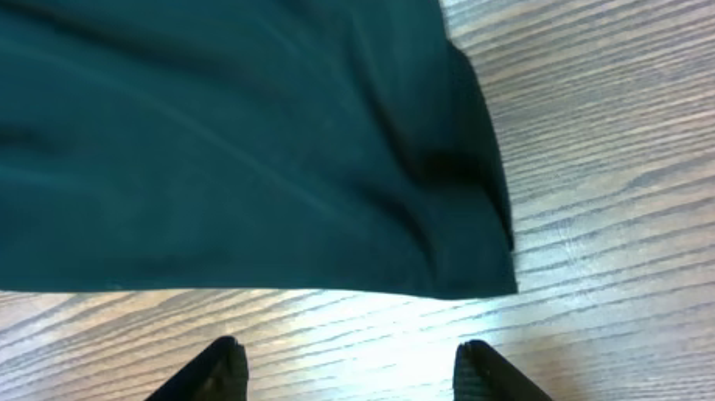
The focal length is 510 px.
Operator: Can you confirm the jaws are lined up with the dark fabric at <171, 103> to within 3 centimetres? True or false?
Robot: False
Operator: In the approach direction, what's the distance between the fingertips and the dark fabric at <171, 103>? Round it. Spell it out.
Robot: Sixteen centimetres
